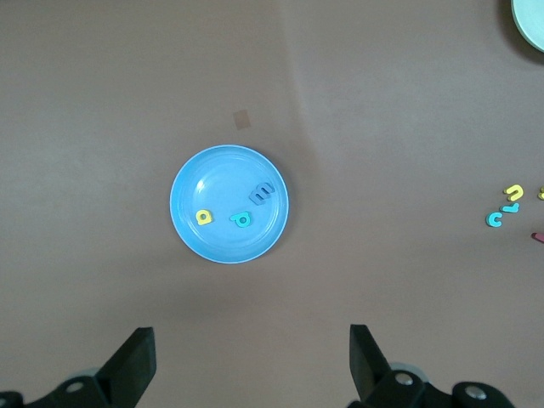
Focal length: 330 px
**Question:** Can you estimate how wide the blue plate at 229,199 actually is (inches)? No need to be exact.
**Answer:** 8

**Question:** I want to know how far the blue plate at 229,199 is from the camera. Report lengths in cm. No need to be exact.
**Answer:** 57

